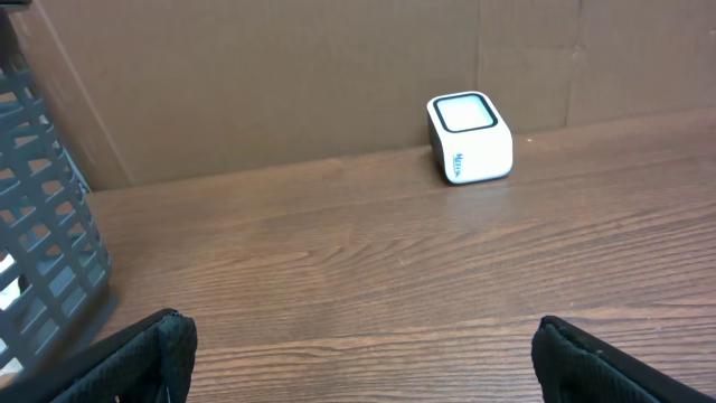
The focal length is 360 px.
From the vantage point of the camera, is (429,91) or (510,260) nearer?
(510,260)

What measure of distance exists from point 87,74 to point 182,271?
41.6cm

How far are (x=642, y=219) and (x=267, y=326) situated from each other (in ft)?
1.265

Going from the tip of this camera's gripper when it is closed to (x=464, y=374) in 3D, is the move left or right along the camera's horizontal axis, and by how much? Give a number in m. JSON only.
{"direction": "right", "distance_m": 0.076}

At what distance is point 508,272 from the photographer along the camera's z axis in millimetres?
334

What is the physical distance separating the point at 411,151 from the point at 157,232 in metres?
0.398

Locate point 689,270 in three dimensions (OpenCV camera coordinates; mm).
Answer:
(281, 58, 305)

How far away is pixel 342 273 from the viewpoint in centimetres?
36.8

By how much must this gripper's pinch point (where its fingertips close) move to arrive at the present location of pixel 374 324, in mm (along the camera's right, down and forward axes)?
(14, 69, 212)

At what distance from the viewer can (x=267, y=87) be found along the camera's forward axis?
0.587m

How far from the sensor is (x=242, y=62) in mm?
568

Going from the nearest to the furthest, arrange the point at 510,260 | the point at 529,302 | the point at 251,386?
1. the point at 251,386
2. the point at 529,302
3. the point at 510,260

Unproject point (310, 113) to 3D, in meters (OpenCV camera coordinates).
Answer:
(-0.081, -0.148, 0.606)

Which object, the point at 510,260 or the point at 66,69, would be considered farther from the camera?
the point at 66,69

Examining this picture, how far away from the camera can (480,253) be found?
1.189 ft

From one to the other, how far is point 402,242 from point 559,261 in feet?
0.503

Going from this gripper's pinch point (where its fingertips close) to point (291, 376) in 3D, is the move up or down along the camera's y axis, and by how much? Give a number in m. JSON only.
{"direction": "down", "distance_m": 0.099}

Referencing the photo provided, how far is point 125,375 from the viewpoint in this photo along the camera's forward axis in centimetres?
7.4

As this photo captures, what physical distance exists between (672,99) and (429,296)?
0.565 m

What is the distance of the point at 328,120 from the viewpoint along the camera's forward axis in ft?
2.003

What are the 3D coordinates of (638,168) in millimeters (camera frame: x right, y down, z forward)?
(351, -43, 453)

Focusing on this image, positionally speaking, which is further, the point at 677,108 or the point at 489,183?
the point at 677,108

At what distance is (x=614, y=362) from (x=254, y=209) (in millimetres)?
484

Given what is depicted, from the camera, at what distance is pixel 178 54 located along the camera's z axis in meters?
0.565

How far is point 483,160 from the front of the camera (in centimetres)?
46.6

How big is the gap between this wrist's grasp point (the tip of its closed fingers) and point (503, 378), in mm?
204

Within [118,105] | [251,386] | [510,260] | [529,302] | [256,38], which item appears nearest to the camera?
[251,386]
